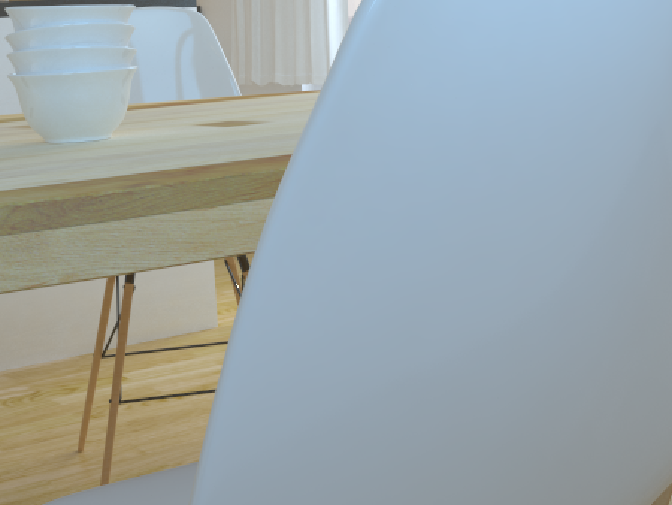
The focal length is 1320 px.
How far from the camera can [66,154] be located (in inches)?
53.5

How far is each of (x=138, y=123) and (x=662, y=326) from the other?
103cm

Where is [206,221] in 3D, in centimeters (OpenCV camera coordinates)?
(-10, -3, 107)

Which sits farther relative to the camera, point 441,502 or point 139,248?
point 139,248

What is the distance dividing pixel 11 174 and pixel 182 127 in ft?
1.51

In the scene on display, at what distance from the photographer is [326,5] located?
473 centimetres

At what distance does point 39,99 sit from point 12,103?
6.46ft

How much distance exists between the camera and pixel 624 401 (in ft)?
2.86

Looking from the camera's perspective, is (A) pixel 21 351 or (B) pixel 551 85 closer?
(B) pixel 551 85

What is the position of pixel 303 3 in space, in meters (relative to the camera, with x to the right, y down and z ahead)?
(-0.12, -0.92, 4.83)

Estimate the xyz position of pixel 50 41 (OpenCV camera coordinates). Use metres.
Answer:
(-0.32, -0.24, 1.46)

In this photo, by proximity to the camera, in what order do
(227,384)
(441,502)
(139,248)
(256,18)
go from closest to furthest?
(227,384) → (441,502) → (139,248) → (256,18)

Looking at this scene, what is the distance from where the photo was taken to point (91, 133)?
59.1 inches

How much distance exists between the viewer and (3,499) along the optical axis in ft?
8.19

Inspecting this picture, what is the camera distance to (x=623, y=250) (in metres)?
0.81

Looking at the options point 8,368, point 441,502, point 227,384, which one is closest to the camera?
point 227,384

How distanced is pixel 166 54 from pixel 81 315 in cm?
106

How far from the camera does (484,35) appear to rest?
0.69 m

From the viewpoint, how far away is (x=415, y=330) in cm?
73

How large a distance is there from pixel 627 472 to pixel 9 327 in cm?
274

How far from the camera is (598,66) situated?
74cm

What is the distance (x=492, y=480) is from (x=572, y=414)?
0.22 ft

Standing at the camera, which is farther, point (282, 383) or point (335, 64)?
point (282, 383)
